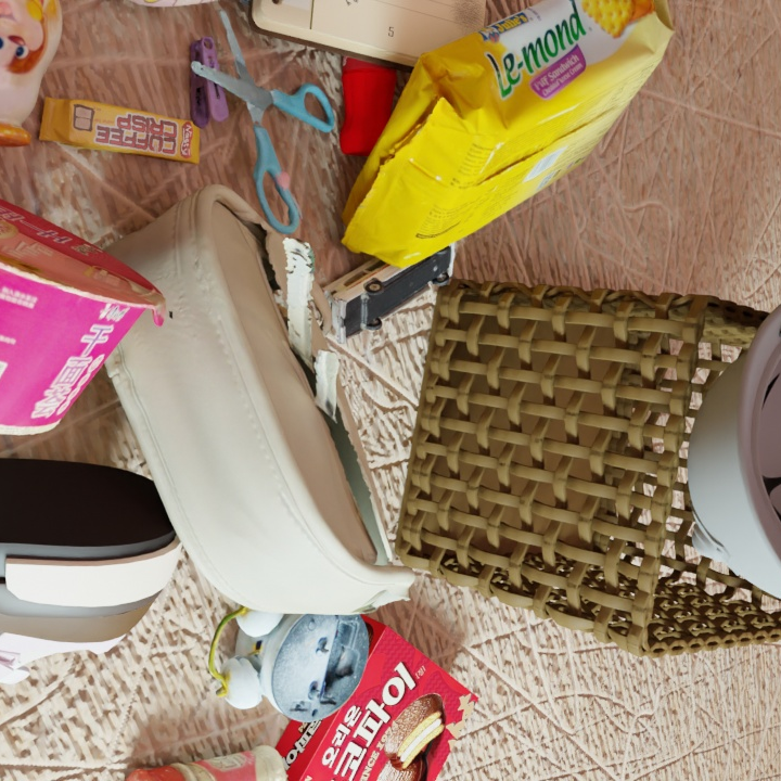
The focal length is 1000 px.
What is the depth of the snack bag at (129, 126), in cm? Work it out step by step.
Edges: (41, 118), (199, 139)
True size: about 9.0 cm
Apparent size = sqrt((199 - 41)^2 + (139 - 118)^2) = 159 px
Depth = focal length * true size / apparent size = 1000 * 9.0 / 159 = 56.6 cm
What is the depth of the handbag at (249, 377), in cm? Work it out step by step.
Edges: (197, 190), (335, 613)
True size: about 24.6 cm
Apparent size = sqrt((335 - 197)^2 + (613 - 190)^2) = 445 px
Depth = focal length * true size / apparent size = 1000 * 24.6 / 445 = 55.3 cm
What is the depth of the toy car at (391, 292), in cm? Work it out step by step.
Edges: (324, 330), (455, 253)
True size: about 10.5 cm
Apparent size = sqrt((455 - 324)^2 + (330 - 253)^2) = 152 px
Depth = focal length * true size / apparent size = 1000 * 10.5 / 152 = 69.1 cm
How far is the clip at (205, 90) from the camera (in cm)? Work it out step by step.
Edges: (194, 40), (211, 121)
True size: about 4.8 cm
Apparent size = sqrt((211 - 194)^2 + (121 - 40)^2) = 83 px
Depth = focal length * true size / apparent size = 1000 * 4.8 / 83 = 57.8 cm
